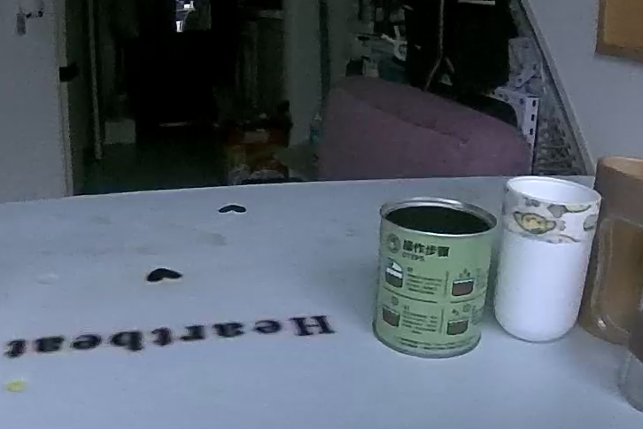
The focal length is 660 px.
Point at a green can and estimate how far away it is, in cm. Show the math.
Position in the image: (436, 246)
Edges: (378, 274), (488, 281)
Apparent span = √((488 − 378)² + (281 − 274)²) = 110 px
Actual span ≈ 6.6 cm
Depth = focal length × actual span / apparent span = 660 × 6.6 / 110 = 39.6 cm
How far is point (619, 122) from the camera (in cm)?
78.7
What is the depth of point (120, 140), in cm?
389.8
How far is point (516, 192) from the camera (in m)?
0.38
